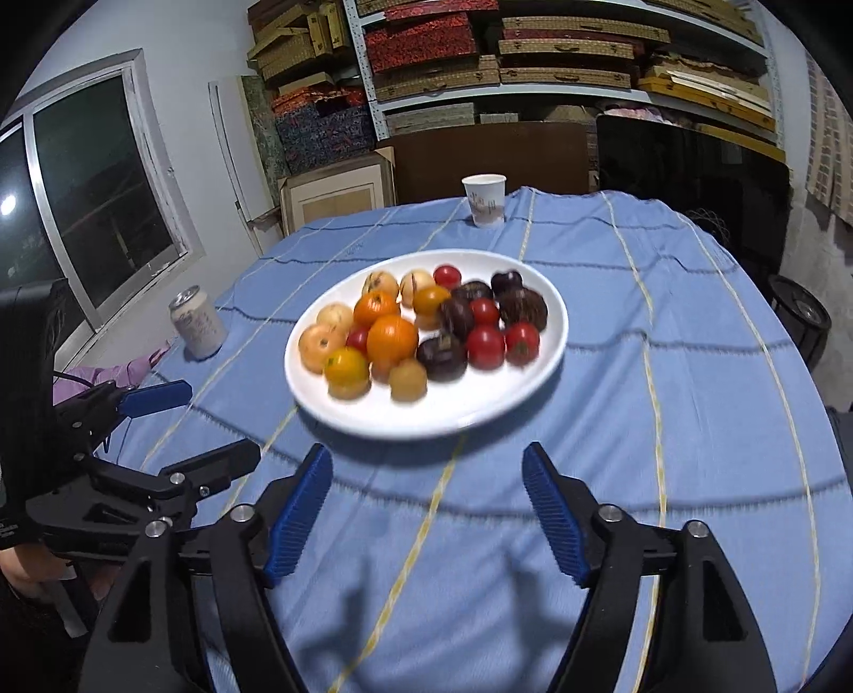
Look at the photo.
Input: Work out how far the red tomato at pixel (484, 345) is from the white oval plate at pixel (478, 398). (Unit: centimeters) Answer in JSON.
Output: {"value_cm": 4.3}
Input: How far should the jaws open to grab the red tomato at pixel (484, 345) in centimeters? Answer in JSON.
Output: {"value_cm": 3.1}
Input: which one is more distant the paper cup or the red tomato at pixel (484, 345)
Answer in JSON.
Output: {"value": "paper cup"}
